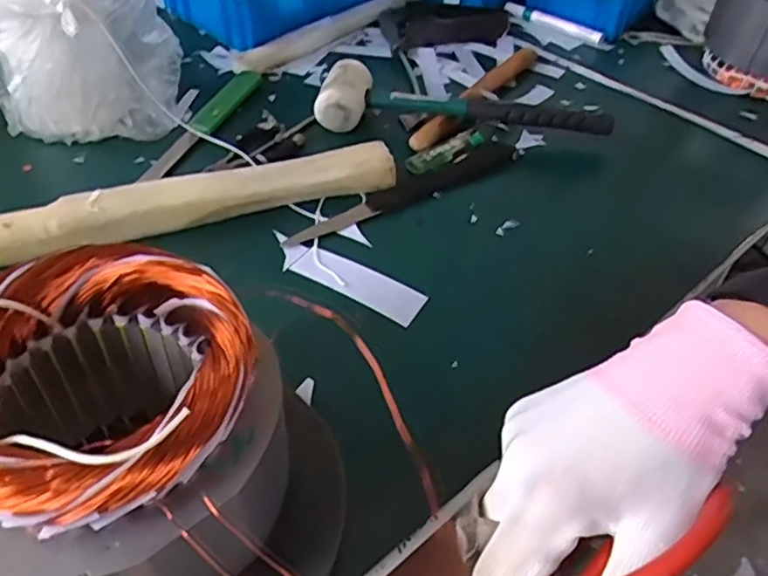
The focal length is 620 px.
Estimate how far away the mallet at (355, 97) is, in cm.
63.7
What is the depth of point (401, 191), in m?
0.56
